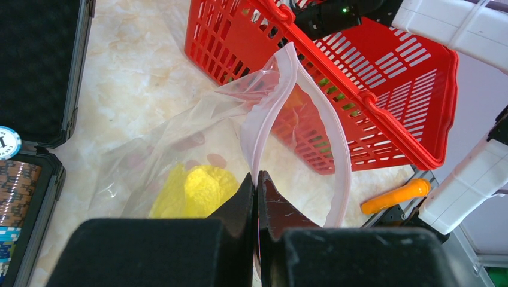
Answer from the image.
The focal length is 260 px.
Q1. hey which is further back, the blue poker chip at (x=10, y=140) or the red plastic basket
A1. red plastic basket

